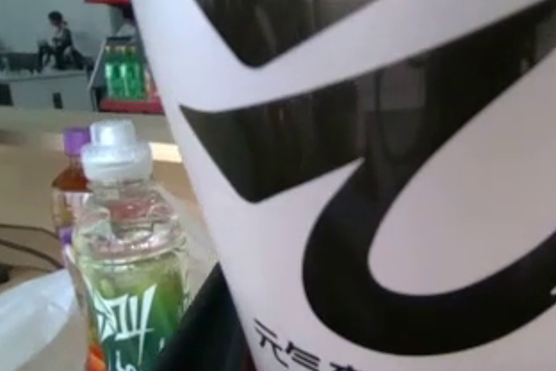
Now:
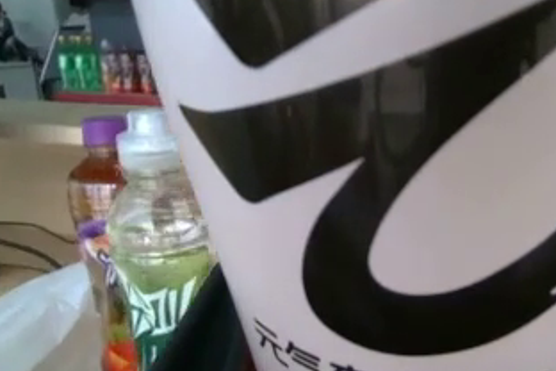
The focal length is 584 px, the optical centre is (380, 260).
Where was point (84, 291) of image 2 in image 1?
[72, 294]
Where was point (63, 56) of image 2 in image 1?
[109, 65]
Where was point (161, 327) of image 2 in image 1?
[123, 332]
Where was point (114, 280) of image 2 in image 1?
[86, 285]
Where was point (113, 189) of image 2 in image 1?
[89, 198]
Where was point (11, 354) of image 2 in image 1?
out of view
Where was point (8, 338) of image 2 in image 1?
out of view
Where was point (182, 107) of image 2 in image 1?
on the gripper
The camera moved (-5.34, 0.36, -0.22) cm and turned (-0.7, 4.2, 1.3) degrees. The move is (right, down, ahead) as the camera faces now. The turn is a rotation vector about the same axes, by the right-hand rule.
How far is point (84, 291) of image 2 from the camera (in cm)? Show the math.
Same point in image 1: (72, 294)
Lens distortion: small
Without the rotation = (72, 294) rotated by (0.7, -4.2, -1.3) degrees = (16, 296)
Parallax in x = 16 - 84 = -68 px
Pixels from centre = 16 - 380 = -364 px
Depth = (focal length * move right - pixels from centre * move ahead) / parallax = (584 * (-5.34) - (-364) * (-0.22)) / (-68) = (-3118.56 - 80.08) / (-68) = -3198.64 / (-68) = 47.0 cm
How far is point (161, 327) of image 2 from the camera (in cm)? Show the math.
Same point in image 1: (123, 332)
Lens distortion: small
Without the rotation = (123, 332) rotated by (0.7, -4.2, -1.3) degrees = (72, 334)
Parallax in x = 72 - 161 = -89 px
Pixels from centre = 72 - 380 = -308 px
Depth = (focal length * move right - pixels from centre * move ahead) / parallax = (584 * (-5.34) - (-308) * (-0.22)) / (-89) = (-3118.56 - 67.76) / (-89) = -3186.32 / (-89) = 35.8 cm
